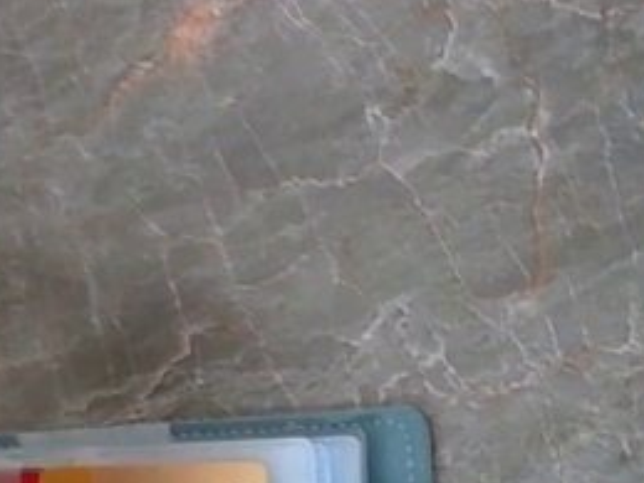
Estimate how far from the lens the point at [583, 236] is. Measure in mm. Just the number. 195
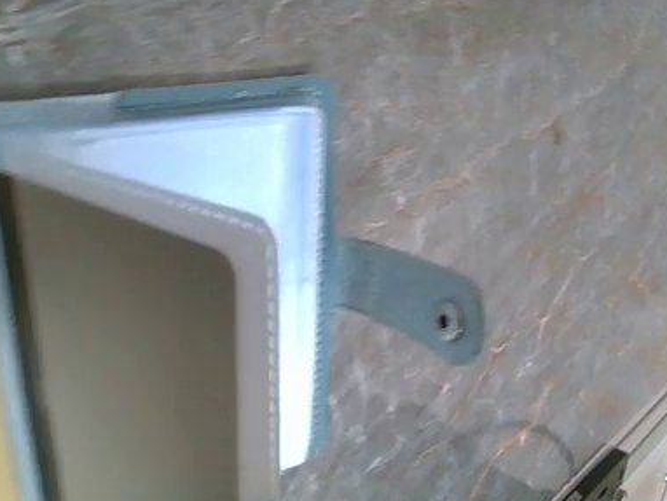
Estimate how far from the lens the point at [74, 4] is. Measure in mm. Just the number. 119
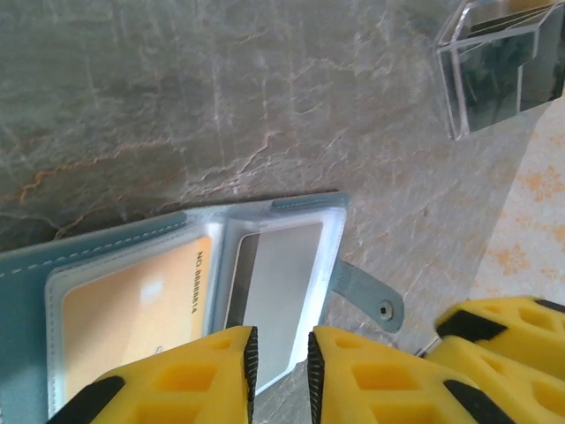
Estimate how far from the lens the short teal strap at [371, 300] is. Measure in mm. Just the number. 185
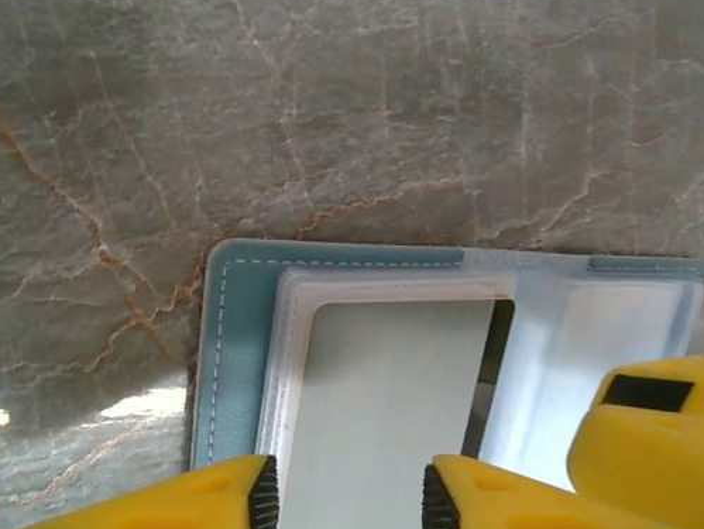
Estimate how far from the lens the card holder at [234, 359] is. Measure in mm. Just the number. 106
